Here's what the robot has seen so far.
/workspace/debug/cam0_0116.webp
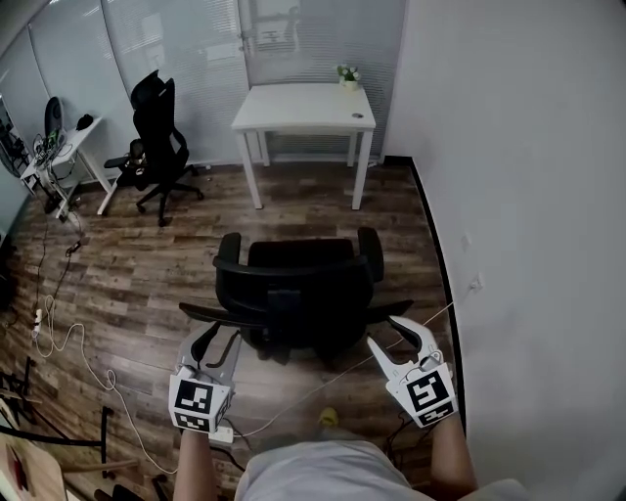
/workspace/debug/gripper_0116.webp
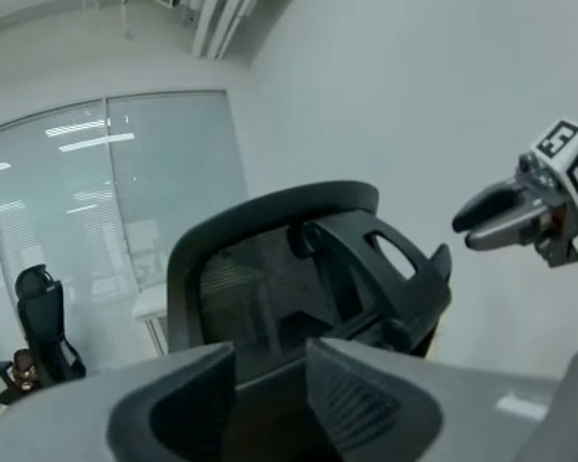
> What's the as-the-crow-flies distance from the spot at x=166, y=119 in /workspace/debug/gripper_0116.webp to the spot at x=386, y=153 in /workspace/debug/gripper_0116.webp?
About 160.4 cm apart.
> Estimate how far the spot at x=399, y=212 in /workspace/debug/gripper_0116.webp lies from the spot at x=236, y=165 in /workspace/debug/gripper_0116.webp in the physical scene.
About 133.6 cm apart.
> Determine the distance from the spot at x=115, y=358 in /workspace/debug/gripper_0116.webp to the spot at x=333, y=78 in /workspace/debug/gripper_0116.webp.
Around 248.0 cm.
